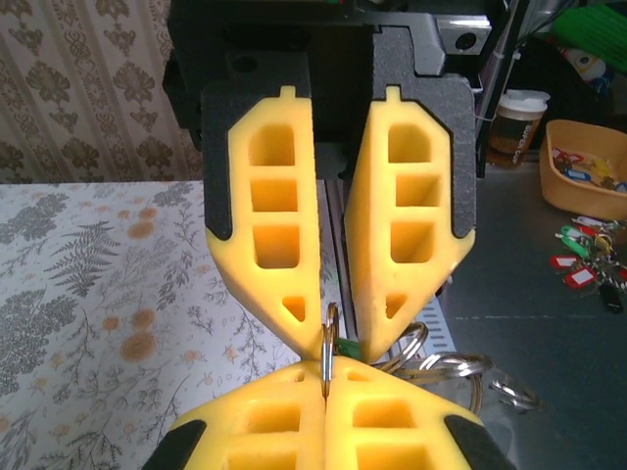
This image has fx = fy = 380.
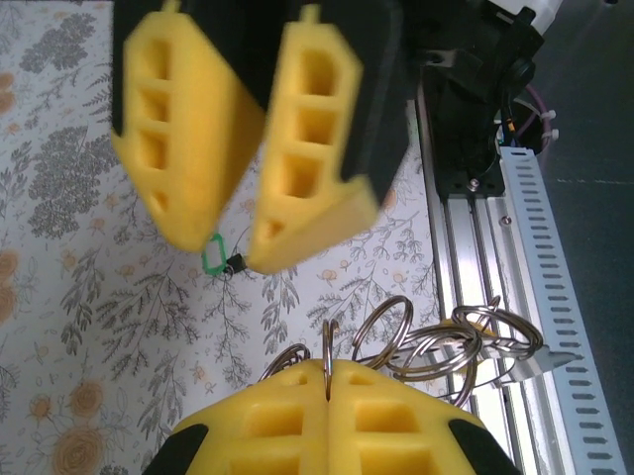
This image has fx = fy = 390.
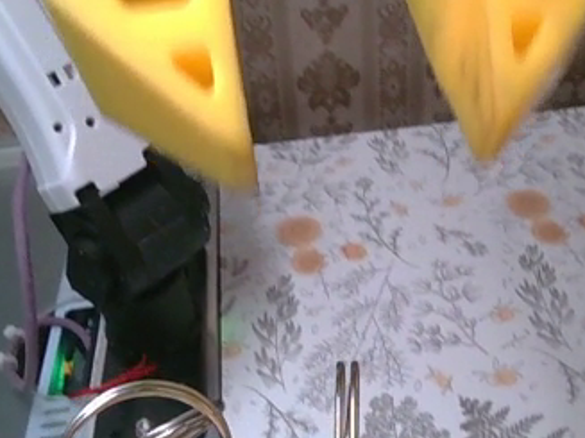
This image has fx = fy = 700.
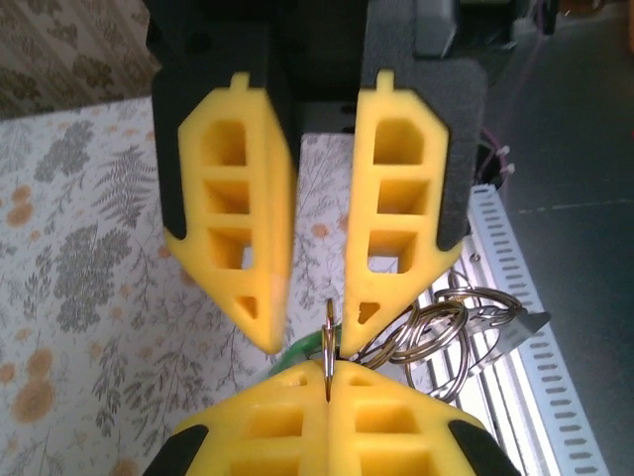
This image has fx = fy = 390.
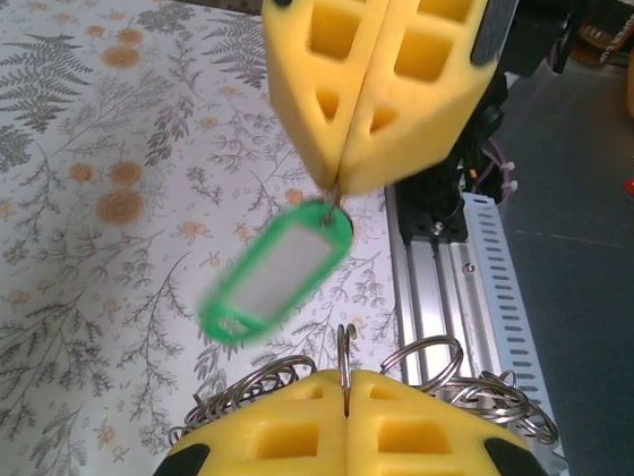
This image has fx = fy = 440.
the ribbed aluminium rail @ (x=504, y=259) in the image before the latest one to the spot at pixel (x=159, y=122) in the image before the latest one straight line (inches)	17.1
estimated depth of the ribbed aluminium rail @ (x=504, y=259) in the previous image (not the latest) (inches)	17.3
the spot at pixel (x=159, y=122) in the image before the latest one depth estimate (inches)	3.5
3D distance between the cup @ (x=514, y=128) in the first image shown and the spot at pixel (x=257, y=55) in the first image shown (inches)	29.1
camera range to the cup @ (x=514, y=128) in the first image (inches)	28.0
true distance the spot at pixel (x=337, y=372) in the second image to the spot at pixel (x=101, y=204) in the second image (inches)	16.6
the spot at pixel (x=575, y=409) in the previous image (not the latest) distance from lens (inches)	14.1
